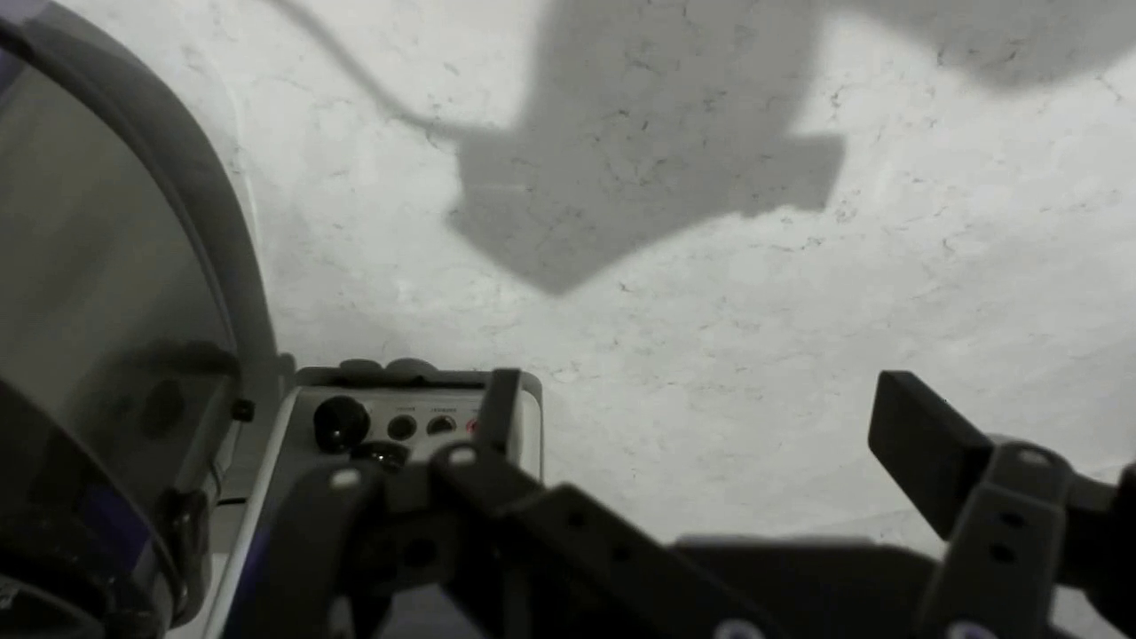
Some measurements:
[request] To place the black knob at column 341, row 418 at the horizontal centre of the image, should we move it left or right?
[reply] Right.
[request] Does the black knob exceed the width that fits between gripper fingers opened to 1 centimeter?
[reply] Yes.
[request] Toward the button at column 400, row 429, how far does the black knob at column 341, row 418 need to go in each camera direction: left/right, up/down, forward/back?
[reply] 3 centimeters to the right / 1 centimeter down / 1 centimeter forward.
